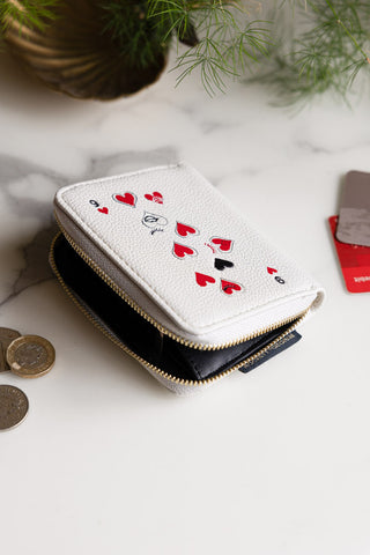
Q1. Is the playing card purse at (175, 275) less than 100 cm away from where the picture was taken? Yes or no?
A1. yes

Q2. Depth-wise, which is further back, the gold coin at (30, 356) or point (274, 213)? Answer in a sentence.
A2. The more distant is point (274, 213).

Q3. how far apart the playing card purse at (175, 275) and the gold coin at (30, 356)
A rough figure will do. Tell me briefly.
A3. About 8 cm apart.

